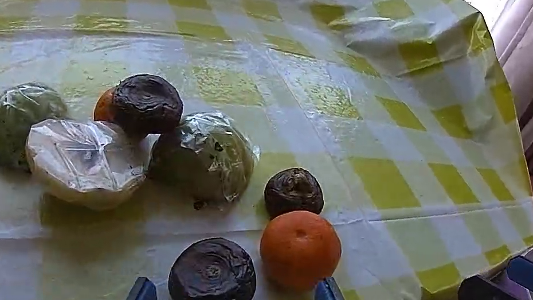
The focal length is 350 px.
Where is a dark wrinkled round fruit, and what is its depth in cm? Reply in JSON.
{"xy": [211, 280], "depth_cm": 14.9}
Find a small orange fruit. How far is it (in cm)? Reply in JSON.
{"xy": [300, 246], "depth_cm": 16.6}
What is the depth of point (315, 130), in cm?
29.2
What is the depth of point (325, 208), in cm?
23.3
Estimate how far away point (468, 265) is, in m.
0.246
